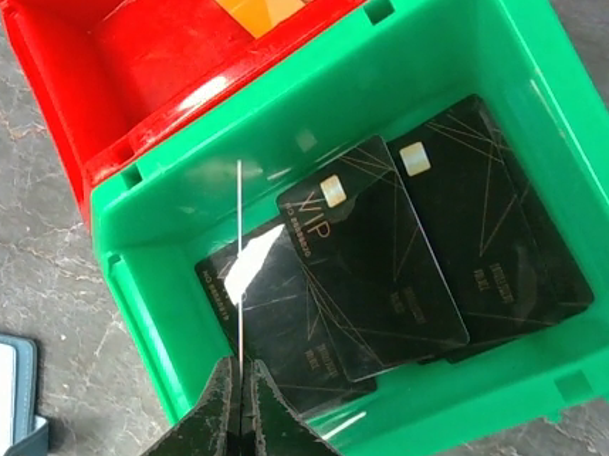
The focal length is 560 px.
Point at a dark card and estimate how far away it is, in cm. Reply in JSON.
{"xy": [385, 303], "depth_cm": 21.7}
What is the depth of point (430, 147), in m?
0.208
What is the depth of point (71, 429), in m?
0.296
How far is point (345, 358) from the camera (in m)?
0.230
